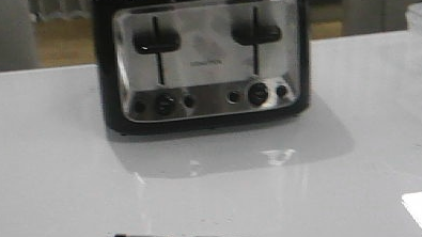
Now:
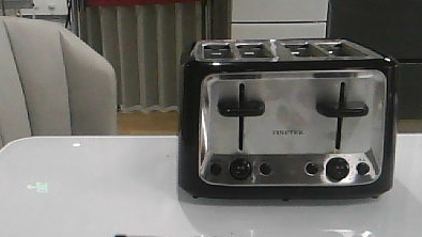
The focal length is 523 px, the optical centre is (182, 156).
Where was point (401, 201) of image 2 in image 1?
[319, 115]
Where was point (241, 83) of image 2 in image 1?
[154, 16]
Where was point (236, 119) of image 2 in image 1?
[153, 55]
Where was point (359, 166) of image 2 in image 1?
[278, 89]
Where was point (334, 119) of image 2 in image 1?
[250, 46]
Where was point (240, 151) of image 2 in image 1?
[162, 85]
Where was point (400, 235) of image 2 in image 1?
[317, 152]
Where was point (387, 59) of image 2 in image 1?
out of view
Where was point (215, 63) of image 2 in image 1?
out of view
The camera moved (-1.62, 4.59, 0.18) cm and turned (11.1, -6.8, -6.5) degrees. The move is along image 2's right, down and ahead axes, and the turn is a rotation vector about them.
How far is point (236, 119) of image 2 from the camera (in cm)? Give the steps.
In image 1: (153, 55)
Lens distortion: small
Corrected for the turn = (153, 55) rotated by (-11.1, 6.8, 6.5) degrees = (221, 158)
Parallax in y = 158 - 119 = 39 px
Pixels from centre = 158 - 156 = 2 px
Depth = (focal length * move down - pixels from centre * move ahead) / parallax = (523 * 4.59 - 2 * 0.18) / 39 = (2400.57 - 0.36) / 39 = 2400.21 / 39 = 61.5 cm
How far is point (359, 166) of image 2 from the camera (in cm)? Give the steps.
In image 1: (278, 89)
Lens distortion: small
Corrected for the turn = (278, 89) rotated by (-11.1, 6.8, 6.5) degrees = (345, 205)
Parallax in y = 205 - 166 = 39 px
Pixels from centre = 205 - 156 = 49 px
Depth = (focal length * move down - pixels from centre * move ahead) / parallax = (523 * 4.59 - 49 * 0.18) / 39 = (2400.57 - 8.82) / 39 = 2391.75 / 39 = 61.3 cm
